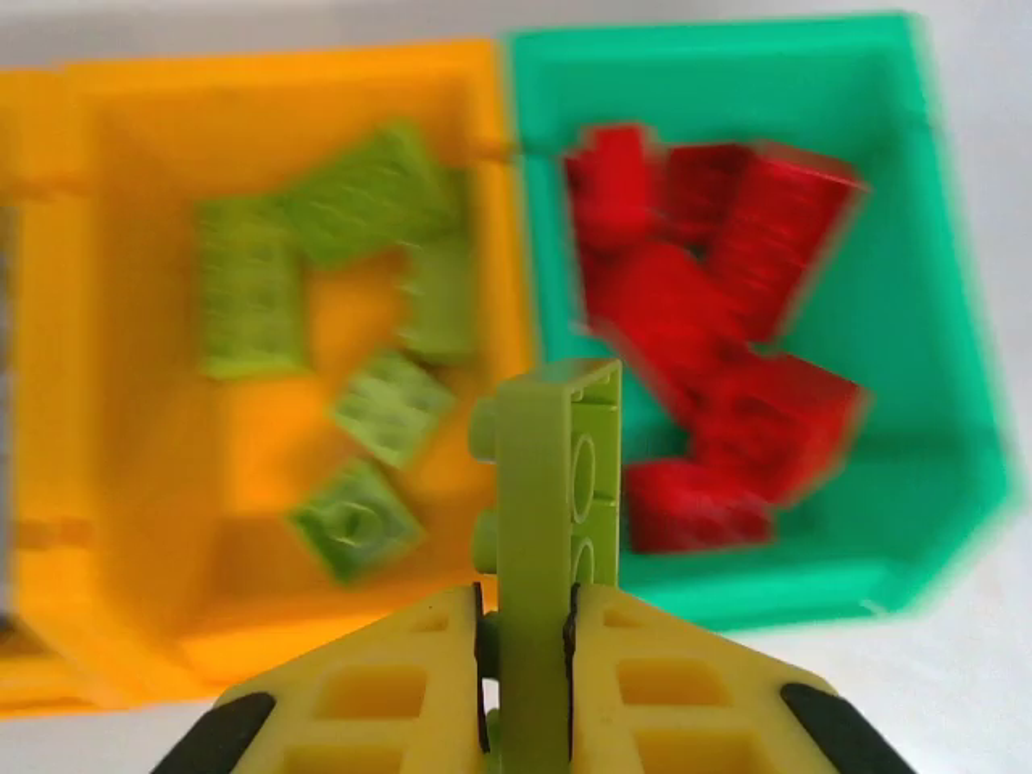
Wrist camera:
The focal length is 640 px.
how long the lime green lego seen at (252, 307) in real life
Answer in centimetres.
I make the lime green lego seen at (252, 307) about 6.2 cm.
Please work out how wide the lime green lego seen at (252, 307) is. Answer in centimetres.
That'd be about 3.3 cm.
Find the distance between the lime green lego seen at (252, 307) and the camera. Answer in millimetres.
Around 215 mm.
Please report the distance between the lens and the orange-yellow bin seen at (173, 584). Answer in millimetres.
It's about 185 mm away.
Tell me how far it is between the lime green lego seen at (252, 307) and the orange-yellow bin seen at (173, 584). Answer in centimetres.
Approximately 9.1 cm.
